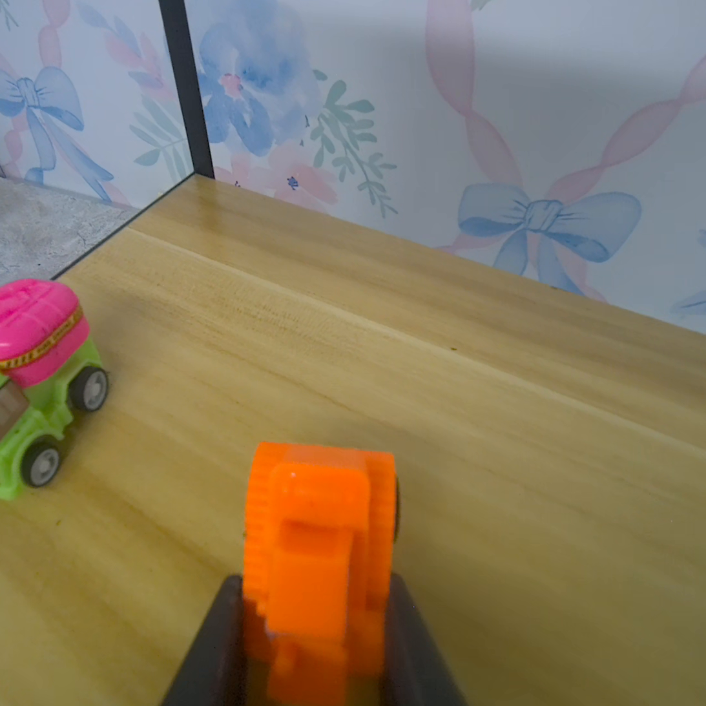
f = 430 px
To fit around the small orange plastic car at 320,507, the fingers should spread 1.1 inches.
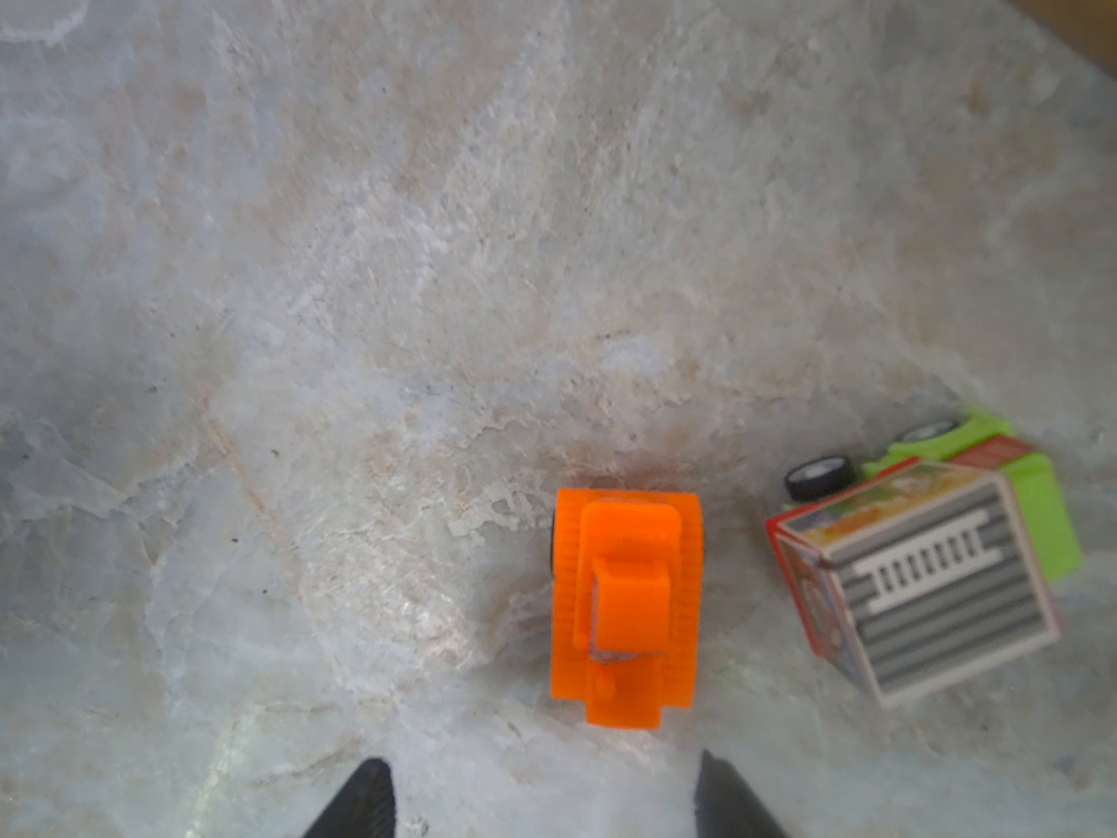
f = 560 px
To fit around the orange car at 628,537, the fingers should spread 1.1 inches.
